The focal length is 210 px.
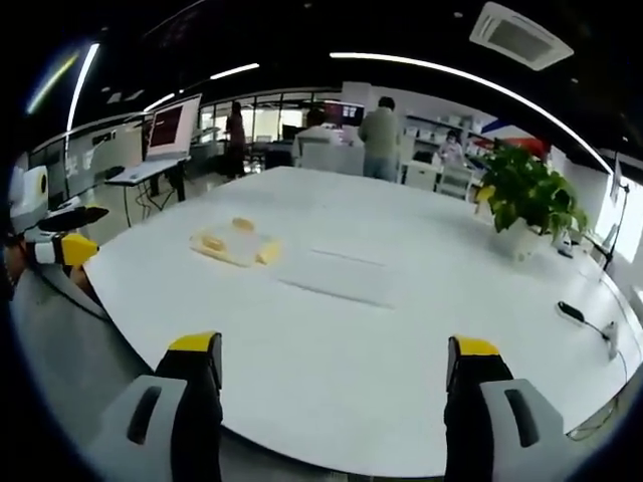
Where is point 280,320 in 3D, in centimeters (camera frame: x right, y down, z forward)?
(-6.3, 9.9, 25.7)

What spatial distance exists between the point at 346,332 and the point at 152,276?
0.347 metres

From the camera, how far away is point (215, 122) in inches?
195.64

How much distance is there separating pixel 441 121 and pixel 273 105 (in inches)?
192.87

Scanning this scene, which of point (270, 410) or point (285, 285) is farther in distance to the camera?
point (285, 285)

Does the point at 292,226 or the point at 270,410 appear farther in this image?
the point at 292,226

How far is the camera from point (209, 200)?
63.9 cm

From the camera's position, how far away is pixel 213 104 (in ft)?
15.676

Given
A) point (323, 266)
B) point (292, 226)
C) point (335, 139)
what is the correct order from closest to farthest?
1. point (323, 266)
2. point (292, 226)
3. point (335, 139)

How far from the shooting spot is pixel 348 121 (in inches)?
123.56

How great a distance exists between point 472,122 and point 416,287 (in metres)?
6.795

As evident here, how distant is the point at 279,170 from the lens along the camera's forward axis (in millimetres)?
1179

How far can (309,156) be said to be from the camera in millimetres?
1539

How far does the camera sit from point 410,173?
281.7cm

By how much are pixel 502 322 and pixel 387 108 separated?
8.865 feet

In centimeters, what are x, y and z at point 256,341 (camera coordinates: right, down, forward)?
(-8.6, 11.6, 22.3)

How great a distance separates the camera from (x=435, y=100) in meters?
4.489

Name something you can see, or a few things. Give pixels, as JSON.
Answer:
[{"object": "potted plant", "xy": [528, 206]}]
